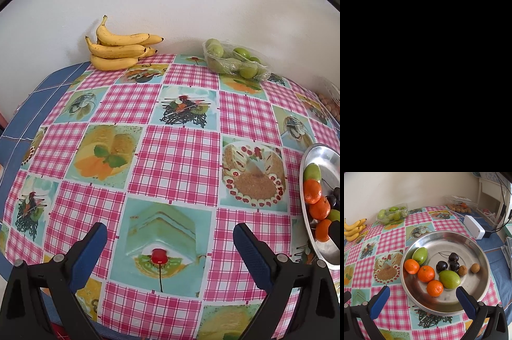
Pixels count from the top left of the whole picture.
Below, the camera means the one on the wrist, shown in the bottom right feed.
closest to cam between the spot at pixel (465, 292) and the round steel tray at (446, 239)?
The spot at pixel (465, 292)
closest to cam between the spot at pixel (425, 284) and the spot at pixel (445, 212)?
The spot at pixel (425, 284)
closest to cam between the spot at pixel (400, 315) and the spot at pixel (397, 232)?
The spot at pixel (400, 315)
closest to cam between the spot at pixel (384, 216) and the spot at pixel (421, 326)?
The spot at pixel (421, 326)
